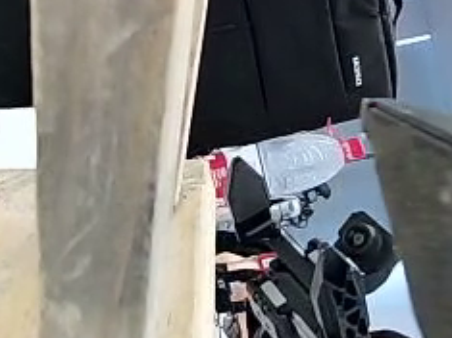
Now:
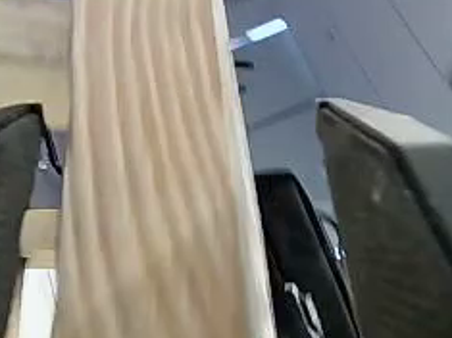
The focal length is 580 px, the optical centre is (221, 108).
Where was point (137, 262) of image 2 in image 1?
moved
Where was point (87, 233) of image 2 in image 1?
moved
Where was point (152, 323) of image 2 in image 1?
moved
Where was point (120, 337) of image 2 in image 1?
moved
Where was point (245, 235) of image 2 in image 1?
moved
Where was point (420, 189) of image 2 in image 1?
on the gripper
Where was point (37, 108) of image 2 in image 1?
on the gripper
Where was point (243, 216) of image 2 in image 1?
moved
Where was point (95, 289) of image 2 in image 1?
moved
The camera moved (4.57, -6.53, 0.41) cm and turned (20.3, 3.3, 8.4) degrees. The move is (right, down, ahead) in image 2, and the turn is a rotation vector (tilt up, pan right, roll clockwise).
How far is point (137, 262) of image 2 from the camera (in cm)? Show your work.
Match in image 1: it moved, so can't triangulate
Depth ≈ 8.8 cm
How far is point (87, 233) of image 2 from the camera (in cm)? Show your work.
Match in image 1: it moved, so can't triangulate
Depth ≈ 9.1 cm
